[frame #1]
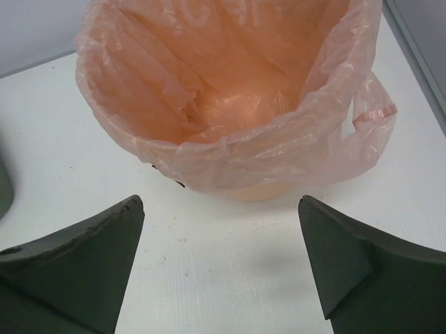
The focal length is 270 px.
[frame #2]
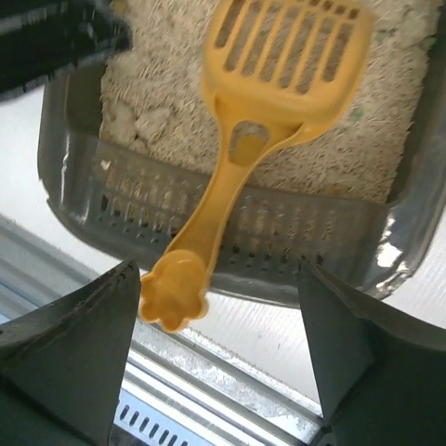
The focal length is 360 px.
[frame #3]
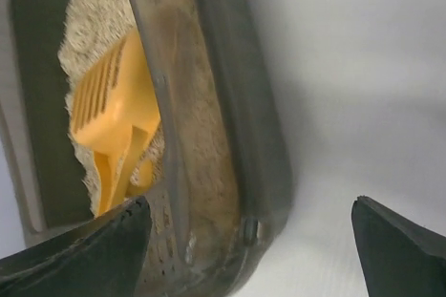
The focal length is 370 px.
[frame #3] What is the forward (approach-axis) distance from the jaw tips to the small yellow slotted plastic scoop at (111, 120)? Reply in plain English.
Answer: 3.2 inches from the fingertips.
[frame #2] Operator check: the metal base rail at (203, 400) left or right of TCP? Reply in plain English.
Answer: Hmm, left.
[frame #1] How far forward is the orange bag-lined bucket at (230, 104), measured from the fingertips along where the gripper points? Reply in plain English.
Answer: The orange bag-lined bucket at (230, 104) is 11.4 inches ahead.
